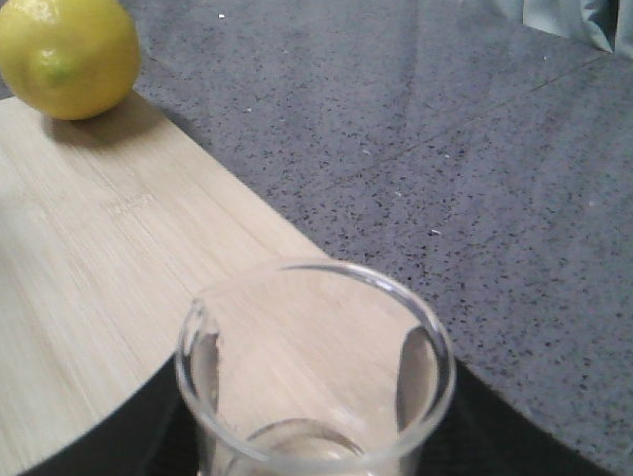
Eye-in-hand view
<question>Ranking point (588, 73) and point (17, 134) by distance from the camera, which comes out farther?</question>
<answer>point (588, 73)</answer>
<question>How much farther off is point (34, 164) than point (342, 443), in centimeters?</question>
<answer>11.1</answer>
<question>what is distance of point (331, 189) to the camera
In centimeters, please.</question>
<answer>26.5</answer>
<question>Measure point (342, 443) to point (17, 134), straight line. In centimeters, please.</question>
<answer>22.9</answer>
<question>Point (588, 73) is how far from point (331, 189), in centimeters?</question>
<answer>23.5</answer>
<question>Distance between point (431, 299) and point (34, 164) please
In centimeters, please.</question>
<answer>19.0</answer>
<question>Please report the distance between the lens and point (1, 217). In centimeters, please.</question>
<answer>21.5</answer>
